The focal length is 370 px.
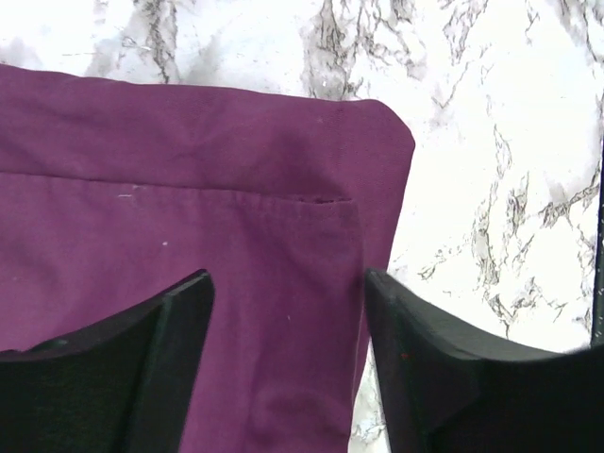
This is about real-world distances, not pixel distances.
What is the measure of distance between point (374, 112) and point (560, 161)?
0.17 m

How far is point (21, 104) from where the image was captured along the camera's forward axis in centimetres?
17.2

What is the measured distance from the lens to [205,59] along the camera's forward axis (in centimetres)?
24.9

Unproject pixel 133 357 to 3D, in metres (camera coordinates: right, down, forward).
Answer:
(-0.036, 0.026, 0.076)

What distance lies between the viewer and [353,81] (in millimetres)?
256

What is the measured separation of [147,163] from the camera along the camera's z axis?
188 mm

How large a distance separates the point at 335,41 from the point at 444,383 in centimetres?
24.9

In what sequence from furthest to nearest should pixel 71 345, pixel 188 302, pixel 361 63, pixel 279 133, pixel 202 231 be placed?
pixel 361 63
pixel 202 231
pixel 279 133
pixel 188 302
pixel 71 345

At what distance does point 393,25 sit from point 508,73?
9.0 centimetres

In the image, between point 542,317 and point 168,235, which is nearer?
point 168,235

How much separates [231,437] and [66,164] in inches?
6.68

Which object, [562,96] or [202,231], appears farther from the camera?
[562,96]

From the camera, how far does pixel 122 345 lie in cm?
7.5

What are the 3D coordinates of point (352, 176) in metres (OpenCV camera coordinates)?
(0.022, -0.026, 0.173)

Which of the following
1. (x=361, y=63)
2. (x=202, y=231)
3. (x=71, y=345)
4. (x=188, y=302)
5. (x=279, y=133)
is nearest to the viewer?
(x=71, y=345)

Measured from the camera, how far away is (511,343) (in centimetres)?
8.0

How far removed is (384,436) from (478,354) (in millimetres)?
223

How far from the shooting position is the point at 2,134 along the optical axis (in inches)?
7.22

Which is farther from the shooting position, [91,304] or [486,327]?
[486,327]

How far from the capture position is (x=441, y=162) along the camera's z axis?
0.26 metres

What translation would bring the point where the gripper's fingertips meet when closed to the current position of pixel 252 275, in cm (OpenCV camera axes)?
(-2.0, 0.4, 4.1)

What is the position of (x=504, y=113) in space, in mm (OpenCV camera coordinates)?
(142, -84, 263)

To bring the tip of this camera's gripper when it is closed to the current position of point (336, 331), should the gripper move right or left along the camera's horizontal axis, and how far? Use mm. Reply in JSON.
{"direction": "right", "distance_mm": 21}

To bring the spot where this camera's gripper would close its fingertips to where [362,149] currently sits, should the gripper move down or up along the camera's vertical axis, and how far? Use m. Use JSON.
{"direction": "up", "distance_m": 0.057}

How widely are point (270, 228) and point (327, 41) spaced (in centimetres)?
15.5

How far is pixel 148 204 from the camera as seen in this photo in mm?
197

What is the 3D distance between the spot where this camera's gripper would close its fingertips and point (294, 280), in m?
0.03
